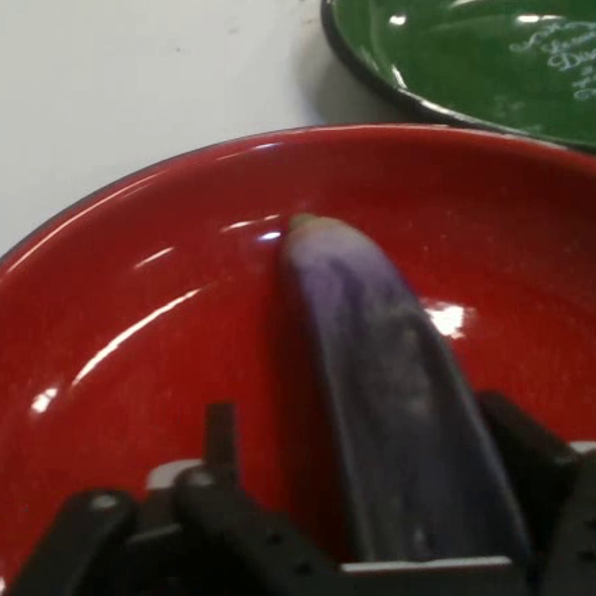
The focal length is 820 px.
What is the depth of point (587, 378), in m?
0.233
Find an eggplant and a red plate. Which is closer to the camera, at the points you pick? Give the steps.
Eggplant: pixel (428, 495), depth ≈ 17.3 cm
Red plate: pixel (71, 377), depth ≈ 23.8 cm
Depths: 17.3 < 23.8
Answer: eggplant
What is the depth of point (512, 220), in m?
0.260
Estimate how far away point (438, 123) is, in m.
0.286
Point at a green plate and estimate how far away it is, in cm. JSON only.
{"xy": [524, 52], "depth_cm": 35.8}
